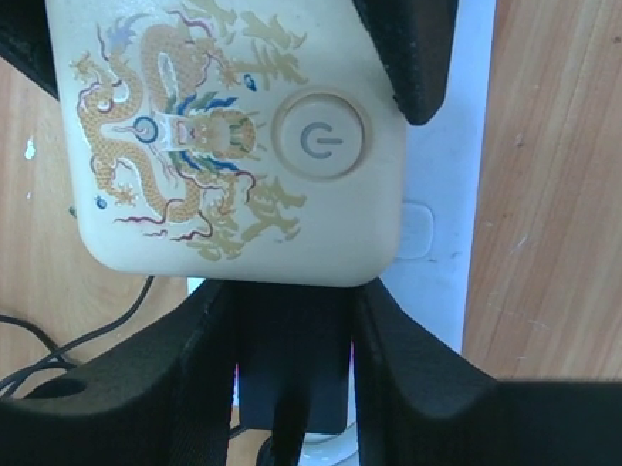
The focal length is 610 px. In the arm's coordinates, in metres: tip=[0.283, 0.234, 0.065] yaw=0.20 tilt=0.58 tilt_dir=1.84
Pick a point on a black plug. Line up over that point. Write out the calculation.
Black plug: pixel (293, 354)
Where the gripper would land: (296, 274)
Error right in the picture ≈ 0.001 m
Error up in the picture ≈ -0.008 m
Picture right, in the arm's axes = (cos(yaw), sin(yaw)) = (cos(0.20), sin(0.20)) = (0.980, 0.199)
Picture up, in the arm's axes = (-sin(yaw), cos(yaw)) = (-0.199, 0.980)
Move = error right × picture right + error up × picture up = 0.001 × (0.980, 0.199) + (-0.008) × (-0.199, 0.980) = (0.003, -0.008) m
New position = tip + move = (0.283, 0.234) + (0.003, -0.008) = (0.286, 0.226) m
Length of the move = √(0.003² + (-0.008)²) = 0.009 m
Lined up to begin with (within 0.02 m)? 0.009 < 0.02, so yes
